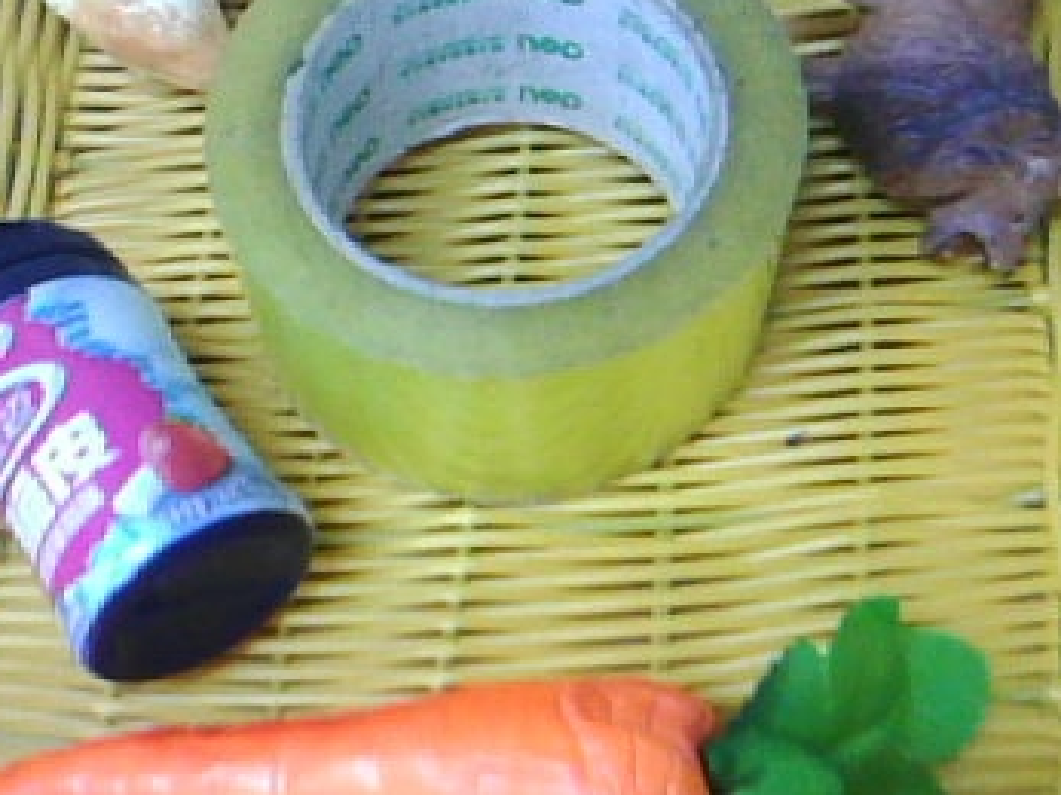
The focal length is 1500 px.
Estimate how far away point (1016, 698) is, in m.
0.278
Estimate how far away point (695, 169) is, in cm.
29.7
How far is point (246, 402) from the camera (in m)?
0.320
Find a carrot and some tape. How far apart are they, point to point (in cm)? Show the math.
Carrot: at (561, 793), depth ≈ 23.8 cm
Tape: at (451, 13), depth ≈ 30.8 cm
Offset in the image plane ≈ 15.1 cm
Depth offset = 30.8 - 23.8 = 7.0 cm
Straight-line distance = √(offset in the image plane² + depth offset²) = √(15.1² + 7.0²) = 16.6 cm
